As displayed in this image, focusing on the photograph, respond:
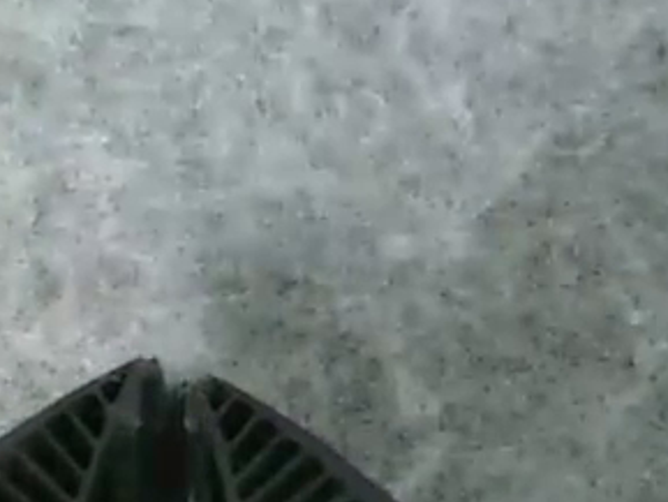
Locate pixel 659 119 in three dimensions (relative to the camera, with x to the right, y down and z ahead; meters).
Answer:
(0.043, -0.017, 0.144)

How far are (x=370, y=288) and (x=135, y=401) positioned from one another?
0.121ft

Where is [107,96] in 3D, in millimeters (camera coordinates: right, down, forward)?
(-31, -21, 141)

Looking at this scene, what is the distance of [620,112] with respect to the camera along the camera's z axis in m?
0.14

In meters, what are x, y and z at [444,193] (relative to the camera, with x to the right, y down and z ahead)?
(0.015, -0.008, 0.142)

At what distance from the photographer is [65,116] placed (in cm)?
14.0

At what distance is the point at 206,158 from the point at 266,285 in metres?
0.02

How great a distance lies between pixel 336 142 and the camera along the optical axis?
5.59 inches

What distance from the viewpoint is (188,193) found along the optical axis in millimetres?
140

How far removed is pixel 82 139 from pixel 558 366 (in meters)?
0.07

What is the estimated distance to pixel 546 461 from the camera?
0.459 ft

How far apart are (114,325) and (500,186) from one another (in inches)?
2.15

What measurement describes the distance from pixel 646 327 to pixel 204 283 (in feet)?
0.19

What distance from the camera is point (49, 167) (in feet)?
0.46

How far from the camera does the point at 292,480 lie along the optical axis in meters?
0.11

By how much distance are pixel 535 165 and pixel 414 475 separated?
0.04 metres

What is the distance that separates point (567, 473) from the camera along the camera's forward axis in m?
0.14

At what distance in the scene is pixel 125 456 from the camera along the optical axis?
0.377 ft
